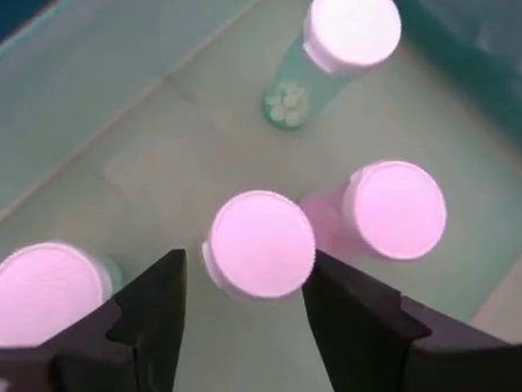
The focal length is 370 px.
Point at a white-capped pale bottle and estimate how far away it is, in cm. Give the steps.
Position in the image: (258, 242)
Opposite edges: (214, 220), (311, 268)
Size in the image = √((311 − 214)² + (268 − 220)²) = 108 px
Physical size ≈ 2.5 cm
Depth = focal length × physical size / size in the image = 370 × 2.5 / 108 = 8.6 cm
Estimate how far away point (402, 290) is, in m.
0.149
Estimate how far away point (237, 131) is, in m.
0.150
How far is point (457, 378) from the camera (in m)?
0.051
